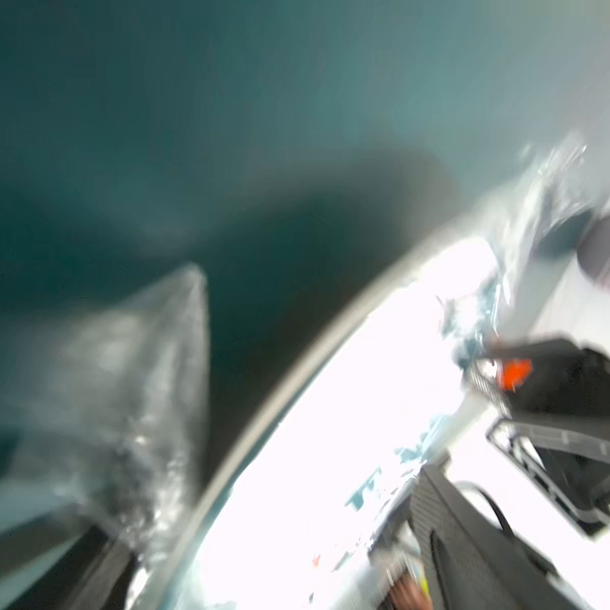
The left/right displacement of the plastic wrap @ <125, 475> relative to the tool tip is 1.6 in to the left.
